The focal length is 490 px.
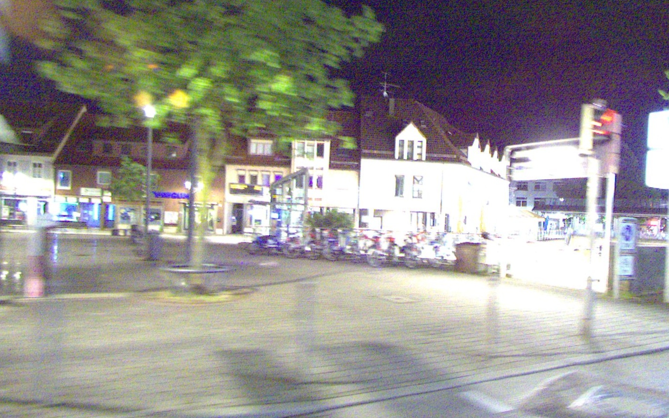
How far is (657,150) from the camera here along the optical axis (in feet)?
31.4

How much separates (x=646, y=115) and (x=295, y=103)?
23.7ft

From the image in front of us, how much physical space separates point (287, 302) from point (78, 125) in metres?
47.6

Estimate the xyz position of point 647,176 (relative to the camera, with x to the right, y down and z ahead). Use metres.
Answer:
(6.51, -0.64, 9.71)

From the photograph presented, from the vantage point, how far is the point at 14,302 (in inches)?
286

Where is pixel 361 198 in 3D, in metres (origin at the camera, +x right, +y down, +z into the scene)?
(2.54, -0.89, 44.84)

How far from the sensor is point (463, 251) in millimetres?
14165

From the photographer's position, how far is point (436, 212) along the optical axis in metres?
54.2

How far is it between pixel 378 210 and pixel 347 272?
35.5 meters

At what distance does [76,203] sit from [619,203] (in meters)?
67.8

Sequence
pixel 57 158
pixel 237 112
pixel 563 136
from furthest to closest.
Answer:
pixel 57 158, pixel 563 136, pixel 237 112

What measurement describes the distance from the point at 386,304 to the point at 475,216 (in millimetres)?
38863

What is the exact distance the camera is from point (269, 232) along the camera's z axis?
19712 mm

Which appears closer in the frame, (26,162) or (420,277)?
(420,277)

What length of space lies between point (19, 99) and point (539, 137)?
52.7 metres

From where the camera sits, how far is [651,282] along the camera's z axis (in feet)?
35.7

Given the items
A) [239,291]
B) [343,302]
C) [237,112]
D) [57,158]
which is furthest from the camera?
[57,158]

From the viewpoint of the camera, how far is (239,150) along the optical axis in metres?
46.0

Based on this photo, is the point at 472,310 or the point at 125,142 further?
the point at 125,142

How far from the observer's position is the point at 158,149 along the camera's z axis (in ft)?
152

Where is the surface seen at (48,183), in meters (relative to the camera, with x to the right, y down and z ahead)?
(-25.49, -2.15, 45.58)

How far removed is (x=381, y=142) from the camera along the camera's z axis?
45.7m

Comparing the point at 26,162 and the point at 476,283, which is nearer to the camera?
the point at 476,283
